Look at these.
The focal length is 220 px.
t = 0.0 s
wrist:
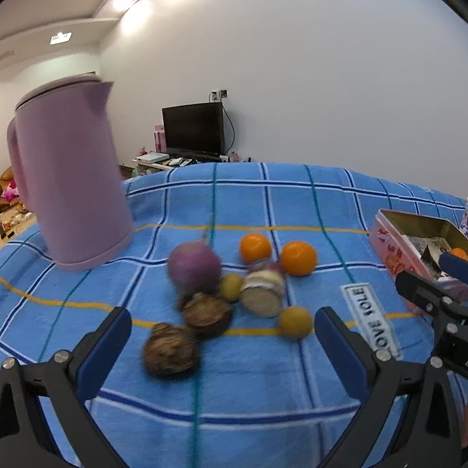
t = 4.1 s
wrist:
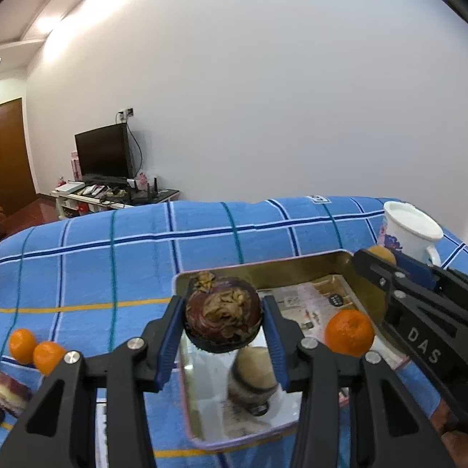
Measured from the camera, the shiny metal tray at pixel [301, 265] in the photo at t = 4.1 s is 9.0 in away.
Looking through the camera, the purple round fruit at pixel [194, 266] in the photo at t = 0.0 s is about 7.0 in away.
